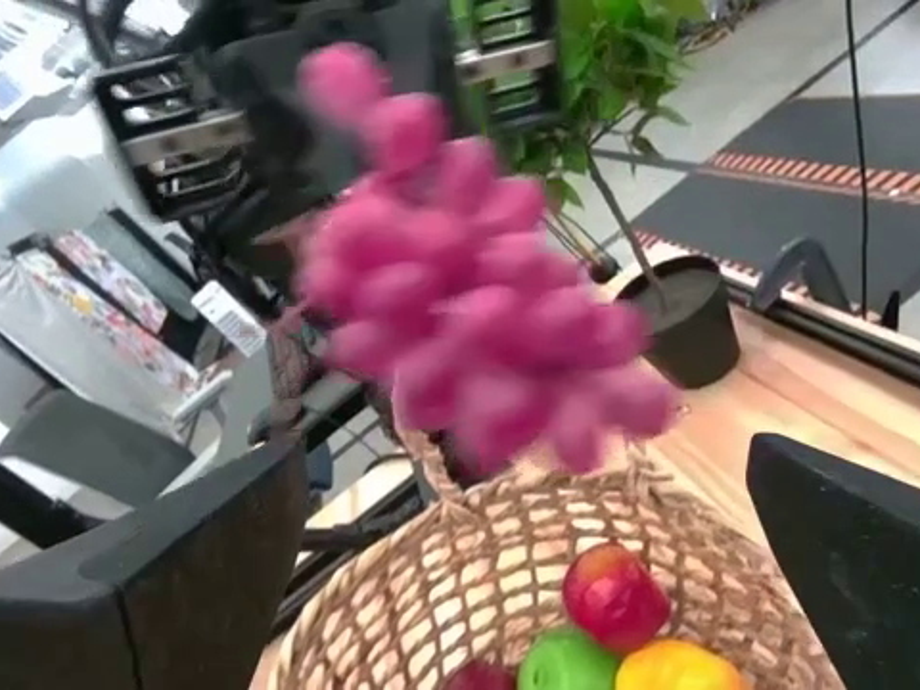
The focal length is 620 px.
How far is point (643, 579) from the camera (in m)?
0.373
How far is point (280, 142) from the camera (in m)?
0.242
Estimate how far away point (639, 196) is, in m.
3.149
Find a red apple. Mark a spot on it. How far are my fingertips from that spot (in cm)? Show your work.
Where the fingertips would meet: pixel (539, 454), depth ≈ 10.9 cm
Red apple: pixel (620, 606), depth ≈ 36.8 cm
Forward = object depth - fingertip depth = 36.8 - 10.9 = 25.9 cm
Right of the fingertips ≈ 7.4 cm
Down from the fingertips ≈ 13.5 cm
Total distance = √(forward² + right² + down²) = √(25.9² + 7.4² + 13.5²) = 30.1 cm
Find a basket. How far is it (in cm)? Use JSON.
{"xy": [443, 597], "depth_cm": 42.1}
